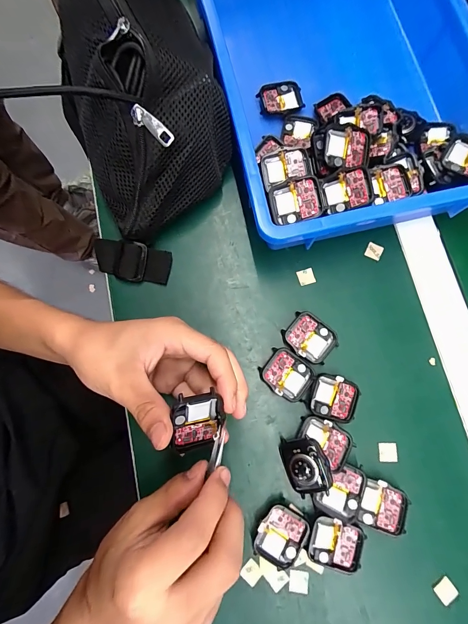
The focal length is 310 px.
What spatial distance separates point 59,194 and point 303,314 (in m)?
0.88

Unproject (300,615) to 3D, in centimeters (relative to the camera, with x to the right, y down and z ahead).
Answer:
(5.5, 24.8, 25.6)

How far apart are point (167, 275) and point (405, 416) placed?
262 millimetres

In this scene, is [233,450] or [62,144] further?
[62,144]

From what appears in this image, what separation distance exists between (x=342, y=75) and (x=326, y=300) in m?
0.40

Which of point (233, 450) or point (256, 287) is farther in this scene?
point (256, 287)

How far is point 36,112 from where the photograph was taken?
1.02m

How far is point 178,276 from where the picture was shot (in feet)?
1.04

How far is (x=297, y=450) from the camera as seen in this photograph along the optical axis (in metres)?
0.27

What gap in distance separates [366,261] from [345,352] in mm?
96

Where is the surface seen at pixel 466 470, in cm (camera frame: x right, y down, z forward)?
(20.1, 13.7, 27.1)

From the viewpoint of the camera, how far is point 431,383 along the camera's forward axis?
28.9 cm

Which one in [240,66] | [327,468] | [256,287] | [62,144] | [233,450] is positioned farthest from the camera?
[62,144]

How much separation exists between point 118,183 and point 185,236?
0.257 ft

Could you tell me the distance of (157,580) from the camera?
6.78 inches

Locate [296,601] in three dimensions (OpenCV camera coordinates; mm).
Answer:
(51, 238, 257)

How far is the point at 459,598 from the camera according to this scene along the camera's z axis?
255mm

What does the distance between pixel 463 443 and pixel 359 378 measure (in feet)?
0.33

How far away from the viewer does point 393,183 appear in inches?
11.00

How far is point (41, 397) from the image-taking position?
405 millimetres

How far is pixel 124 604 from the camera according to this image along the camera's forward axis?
169 millimetres

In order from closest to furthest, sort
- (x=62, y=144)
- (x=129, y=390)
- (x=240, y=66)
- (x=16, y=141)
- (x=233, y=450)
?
(x=129, y=390)
(x=233, y=450)
(x=240, y=66)
(x=16, y=141)
(x=62, y=144)

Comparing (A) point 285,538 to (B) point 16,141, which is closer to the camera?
(A) point 285,538
